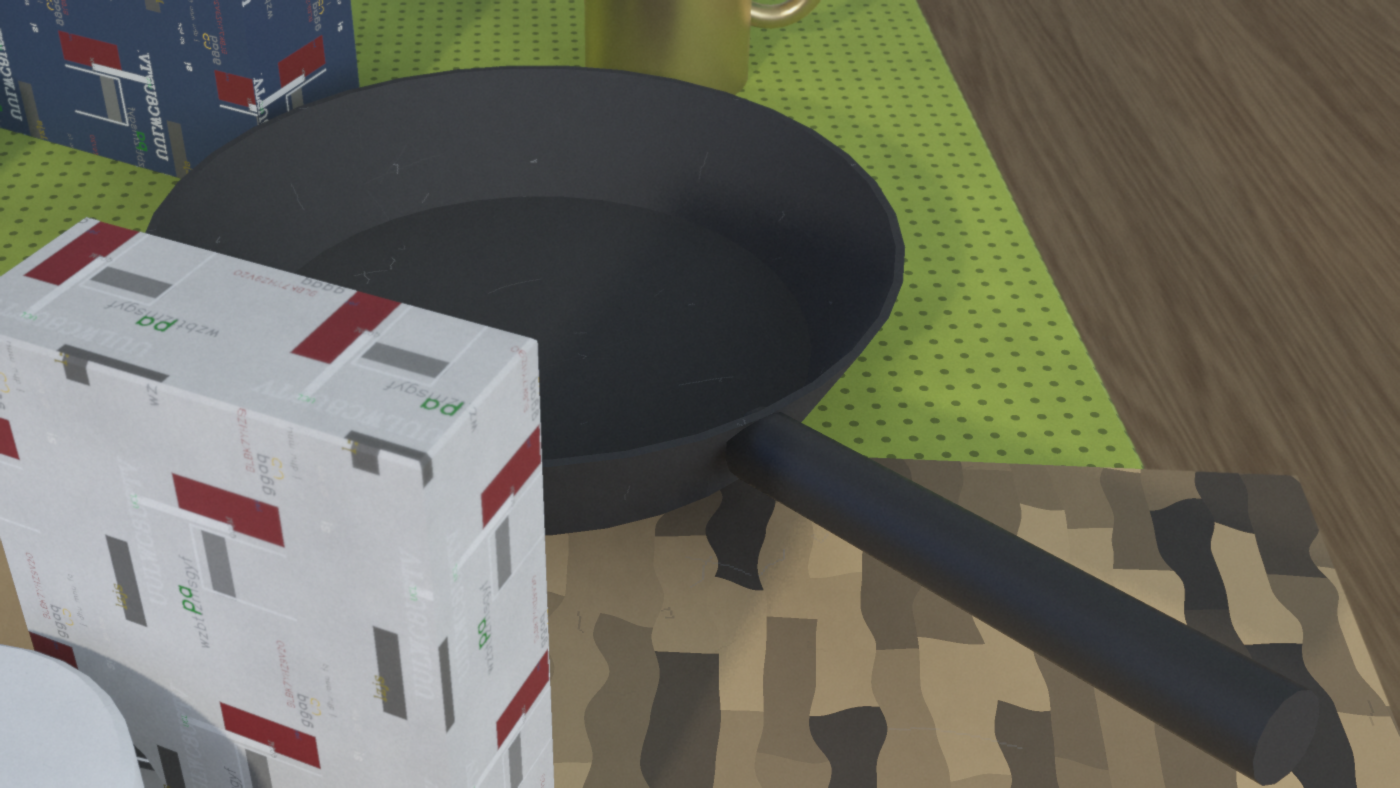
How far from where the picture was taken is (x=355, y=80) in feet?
2.15

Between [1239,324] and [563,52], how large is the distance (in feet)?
4.17

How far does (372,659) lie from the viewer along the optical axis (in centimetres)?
27.4

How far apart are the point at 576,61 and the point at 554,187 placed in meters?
0.12

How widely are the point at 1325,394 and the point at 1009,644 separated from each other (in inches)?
55.02

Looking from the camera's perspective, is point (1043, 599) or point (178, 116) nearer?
point (1043, 599)

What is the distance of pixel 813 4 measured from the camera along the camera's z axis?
70.6 centimetres

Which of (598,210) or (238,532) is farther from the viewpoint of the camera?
(598,210)

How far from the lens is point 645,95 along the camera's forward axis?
62.0cm

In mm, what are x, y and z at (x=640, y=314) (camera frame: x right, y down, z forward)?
(-20, -27, 566)

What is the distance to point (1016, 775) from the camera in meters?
0.41

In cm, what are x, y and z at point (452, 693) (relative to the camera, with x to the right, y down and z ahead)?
(-4.1, 5.0, 27.5)

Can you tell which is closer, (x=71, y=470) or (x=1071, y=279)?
(x=71, y=470)

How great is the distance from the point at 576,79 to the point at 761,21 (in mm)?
119

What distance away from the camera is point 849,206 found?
1.853 ft

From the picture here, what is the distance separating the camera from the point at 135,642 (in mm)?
300

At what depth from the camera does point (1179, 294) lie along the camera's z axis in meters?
1.87
